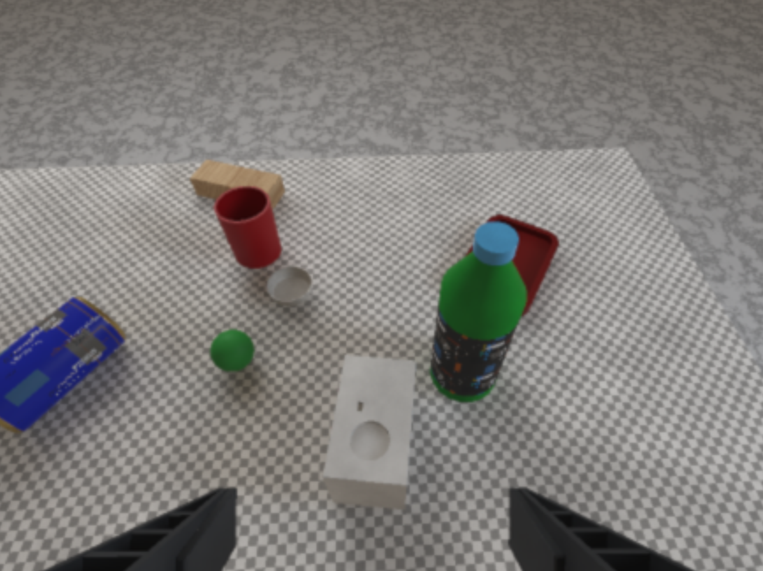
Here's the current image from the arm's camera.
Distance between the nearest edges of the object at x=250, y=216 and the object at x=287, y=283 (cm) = 2.8
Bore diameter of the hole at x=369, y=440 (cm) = 3.1
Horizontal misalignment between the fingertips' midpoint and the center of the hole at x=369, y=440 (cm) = 9.7
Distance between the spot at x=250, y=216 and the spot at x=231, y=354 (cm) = 19.6
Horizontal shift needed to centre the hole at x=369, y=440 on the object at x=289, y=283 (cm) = 22.5
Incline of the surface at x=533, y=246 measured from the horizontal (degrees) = 1
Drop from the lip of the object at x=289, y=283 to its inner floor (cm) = 1.4
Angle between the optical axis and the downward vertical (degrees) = 38
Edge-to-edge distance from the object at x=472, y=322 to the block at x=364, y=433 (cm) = 2.5
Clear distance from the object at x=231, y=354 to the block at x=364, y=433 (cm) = 10.5
